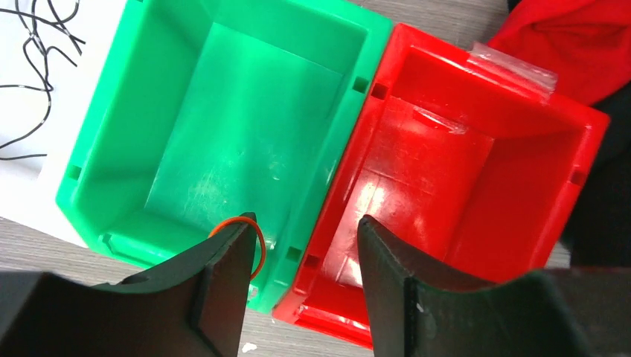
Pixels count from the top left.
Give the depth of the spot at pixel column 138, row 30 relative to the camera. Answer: 0.148 meters.
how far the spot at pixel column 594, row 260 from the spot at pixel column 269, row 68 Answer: 0.240 meters.
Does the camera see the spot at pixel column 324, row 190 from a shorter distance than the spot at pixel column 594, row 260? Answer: Yes.
